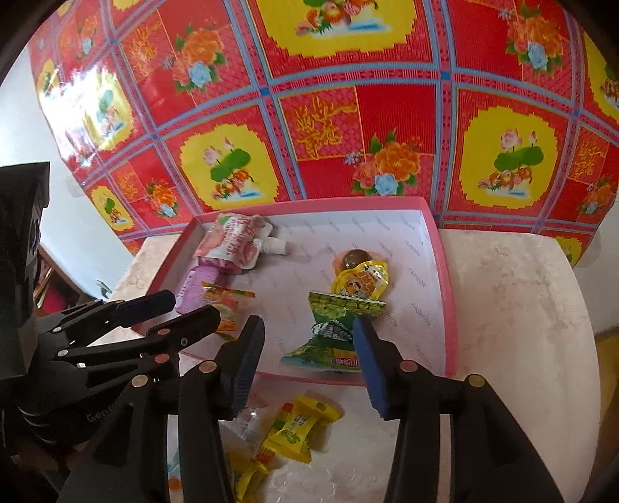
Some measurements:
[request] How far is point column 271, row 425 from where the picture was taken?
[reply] 12.9 centimeters
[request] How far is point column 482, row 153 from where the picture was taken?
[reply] 15.4 centimeters
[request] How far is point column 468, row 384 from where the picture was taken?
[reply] 6.1 centimeters
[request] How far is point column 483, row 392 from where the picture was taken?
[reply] 5.5 centimeters
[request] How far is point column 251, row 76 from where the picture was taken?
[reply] 15.2 centimeters
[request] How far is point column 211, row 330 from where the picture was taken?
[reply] 14.1 centimeters
